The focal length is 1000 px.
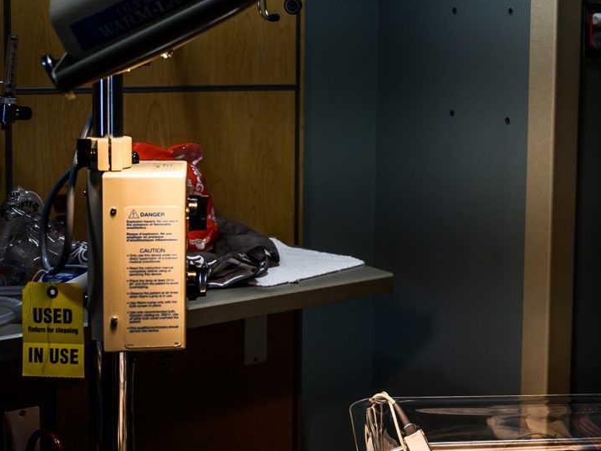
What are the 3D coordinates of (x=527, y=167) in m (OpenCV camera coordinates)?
(0.56, -0.14, 2.41)

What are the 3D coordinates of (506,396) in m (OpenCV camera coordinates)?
(0.39, 0.33, 1.91)

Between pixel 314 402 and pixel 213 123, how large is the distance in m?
0.88

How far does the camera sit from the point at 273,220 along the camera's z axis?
9.28 feet

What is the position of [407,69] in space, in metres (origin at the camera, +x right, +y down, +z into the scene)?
(0.30, -0.44, 2.82)

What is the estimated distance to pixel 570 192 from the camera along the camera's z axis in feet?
7.77

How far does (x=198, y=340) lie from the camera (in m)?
2.45

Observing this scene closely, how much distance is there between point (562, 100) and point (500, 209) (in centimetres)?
35

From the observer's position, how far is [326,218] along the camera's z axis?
116 inches

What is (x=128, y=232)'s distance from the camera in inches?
53.9

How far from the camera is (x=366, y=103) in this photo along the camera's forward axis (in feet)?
9.71

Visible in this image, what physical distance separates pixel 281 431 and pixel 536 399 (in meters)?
0.86

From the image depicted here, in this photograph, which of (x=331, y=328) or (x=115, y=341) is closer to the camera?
(x=115, y=341)

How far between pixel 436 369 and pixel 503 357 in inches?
12.0

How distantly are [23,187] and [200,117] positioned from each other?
47cm

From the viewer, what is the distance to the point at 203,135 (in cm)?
268

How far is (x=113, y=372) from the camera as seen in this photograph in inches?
56.2

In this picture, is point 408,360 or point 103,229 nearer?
point 103,229

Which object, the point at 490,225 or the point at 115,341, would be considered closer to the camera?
the point at 115,341

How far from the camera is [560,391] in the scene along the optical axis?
7.97ft

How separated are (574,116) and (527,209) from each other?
0.26 m
